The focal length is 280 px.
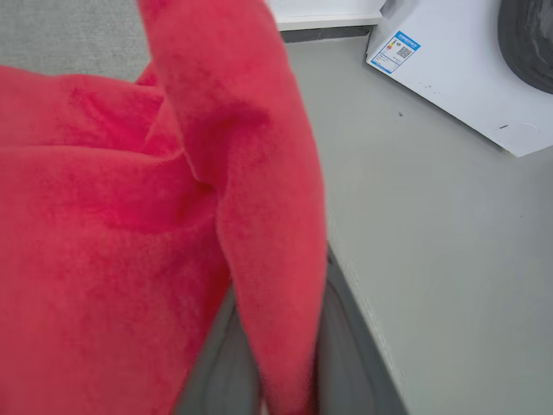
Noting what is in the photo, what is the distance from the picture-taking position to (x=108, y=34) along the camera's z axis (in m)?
0.181

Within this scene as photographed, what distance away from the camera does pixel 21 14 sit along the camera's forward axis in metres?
0.164

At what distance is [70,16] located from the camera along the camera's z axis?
0.577ft

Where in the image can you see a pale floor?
(464,230)

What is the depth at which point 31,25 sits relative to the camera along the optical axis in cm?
16.4

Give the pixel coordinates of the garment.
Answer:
(61,230)

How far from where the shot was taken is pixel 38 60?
15.8 centimetres

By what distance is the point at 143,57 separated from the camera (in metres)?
0.184
